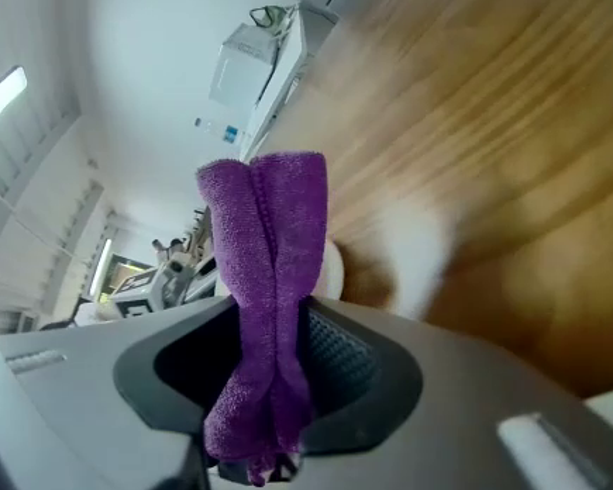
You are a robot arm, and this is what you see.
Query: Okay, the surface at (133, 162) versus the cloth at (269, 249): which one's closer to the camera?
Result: The cloth at (269, 249)
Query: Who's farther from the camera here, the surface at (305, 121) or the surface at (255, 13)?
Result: The surface at (255, 13)
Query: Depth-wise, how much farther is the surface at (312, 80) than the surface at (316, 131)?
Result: Roughly 6.8 centimetres
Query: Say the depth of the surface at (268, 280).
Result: Roughly 9.4 centimetres
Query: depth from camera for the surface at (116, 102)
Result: Roughly 144.5 centimetres
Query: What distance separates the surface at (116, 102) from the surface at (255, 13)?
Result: Roughly 187.7 centimetres
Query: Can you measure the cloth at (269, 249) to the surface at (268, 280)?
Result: Roughly 1.4 centimetres
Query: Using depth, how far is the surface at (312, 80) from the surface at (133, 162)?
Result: Roughly 334.1 centimetres
